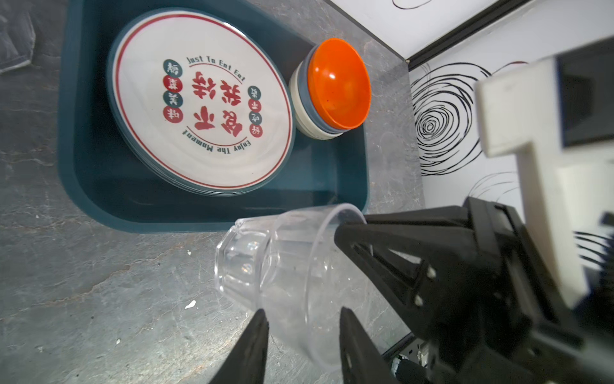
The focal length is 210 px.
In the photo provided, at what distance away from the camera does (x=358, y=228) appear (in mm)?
144

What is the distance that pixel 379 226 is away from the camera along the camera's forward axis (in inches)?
5.33

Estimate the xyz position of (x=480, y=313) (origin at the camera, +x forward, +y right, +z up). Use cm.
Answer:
(9.7, 7.9, -5.0)

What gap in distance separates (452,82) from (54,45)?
0.84 meters

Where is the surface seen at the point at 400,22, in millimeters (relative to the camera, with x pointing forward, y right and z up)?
(585, 260, 442)

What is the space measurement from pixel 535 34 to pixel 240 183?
763 mm

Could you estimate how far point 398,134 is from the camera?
596 millimetres

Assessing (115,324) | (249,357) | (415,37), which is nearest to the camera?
(249,357)

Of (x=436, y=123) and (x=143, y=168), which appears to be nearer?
(x=143, y=168)

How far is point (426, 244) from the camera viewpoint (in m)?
0.11

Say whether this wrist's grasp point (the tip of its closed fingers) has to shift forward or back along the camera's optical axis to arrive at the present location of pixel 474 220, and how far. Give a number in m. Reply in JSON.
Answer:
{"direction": "forward", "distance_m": 0.026}

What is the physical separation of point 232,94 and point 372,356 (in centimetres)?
29.1

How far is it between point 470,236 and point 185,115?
0.27 metres

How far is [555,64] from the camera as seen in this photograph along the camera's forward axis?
0.238 ft

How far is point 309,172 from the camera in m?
0.37

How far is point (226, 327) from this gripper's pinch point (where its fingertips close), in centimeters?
22.1

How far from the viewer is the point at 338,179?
40.0 cm

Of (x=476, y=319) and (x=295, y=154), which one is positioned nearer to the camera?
(x=476, y=319)

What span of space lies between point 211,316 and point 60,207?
177 millimetres

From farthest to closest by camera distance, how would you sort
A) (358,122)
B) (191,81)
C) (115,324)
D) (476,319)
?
1. (358,122)
2. (191,81)
3. (115,324)
4. (476,319)

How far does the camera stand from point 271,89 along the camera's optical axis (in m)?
0.30

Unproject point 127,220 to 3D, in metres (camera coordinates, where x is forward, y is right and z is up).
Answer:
(0.164, -0.136, -0.018)

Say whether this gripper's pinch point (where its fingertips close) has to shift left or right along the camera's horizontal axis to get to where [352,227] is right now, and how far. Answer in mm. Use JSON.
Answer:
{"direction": "right", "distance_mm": 33}

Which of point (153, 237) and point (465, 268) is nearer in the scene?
point (465, 268)

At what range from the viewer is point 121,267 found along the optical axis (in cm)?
21.3

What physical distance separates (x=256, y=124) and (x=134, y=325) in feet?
0.81

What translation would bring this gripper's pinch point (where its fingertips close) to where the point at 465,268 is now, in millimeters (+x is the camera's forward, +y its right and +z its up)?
(8, 77, 18)
